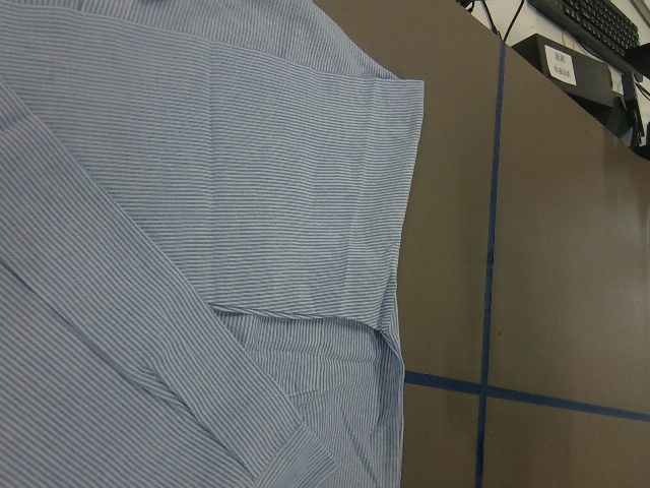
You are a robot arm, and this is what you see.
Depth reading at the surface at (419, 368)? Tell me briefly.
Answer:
0.404 m from the camera.
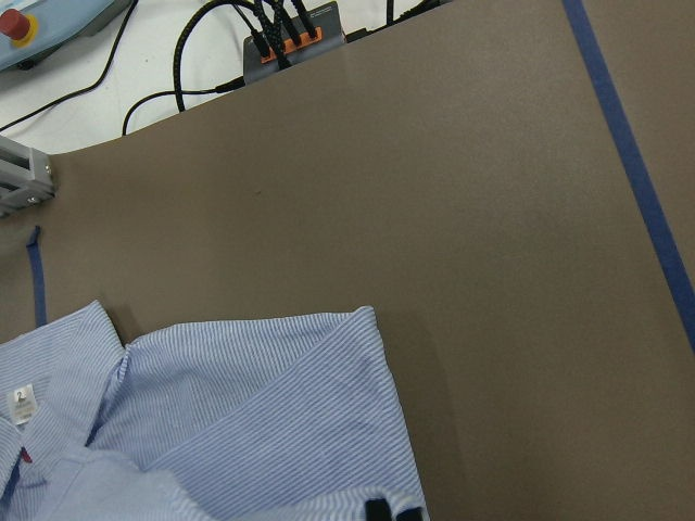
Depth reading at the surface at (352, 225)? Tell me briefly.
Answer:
0.309 m from the camera.
